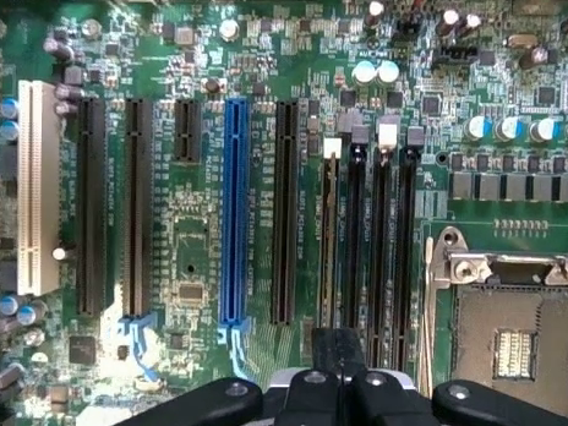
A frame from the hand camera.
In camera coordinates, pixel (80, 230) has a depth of 197 mm.
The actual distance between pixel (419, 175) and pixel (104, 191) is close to 130 mm.
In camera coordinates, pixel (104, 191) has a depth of 201 mm.
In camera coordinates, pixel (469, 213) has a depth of 193 mm.
